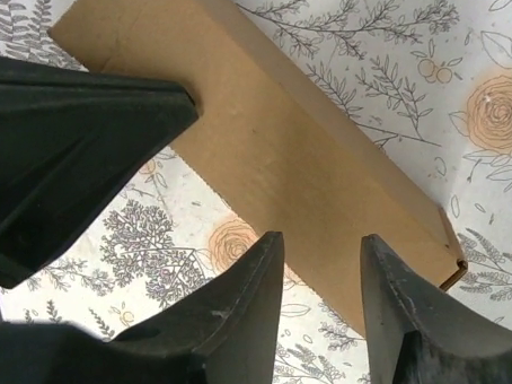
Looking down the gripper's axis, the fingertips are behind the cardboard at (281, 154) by forty-eight millimetres.
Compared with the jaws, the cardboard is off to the left.
